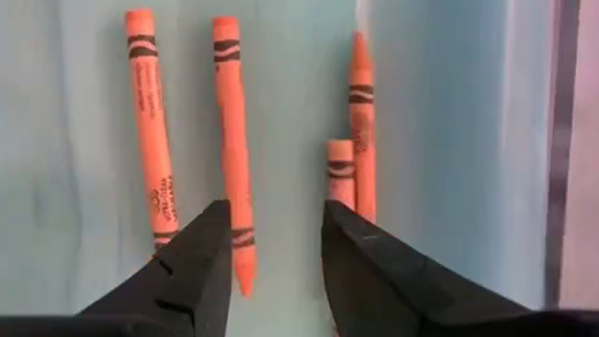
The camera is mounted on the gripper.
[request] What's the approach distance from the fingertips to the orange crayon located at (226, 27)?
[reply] 5.6 centimeters
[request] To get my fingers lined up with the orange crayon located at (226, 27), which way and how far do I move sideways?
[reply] left by 1.6 centimeters
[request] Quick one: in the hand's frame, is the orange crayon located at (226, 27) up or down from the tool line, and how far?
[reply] up by 4.2 centimeters
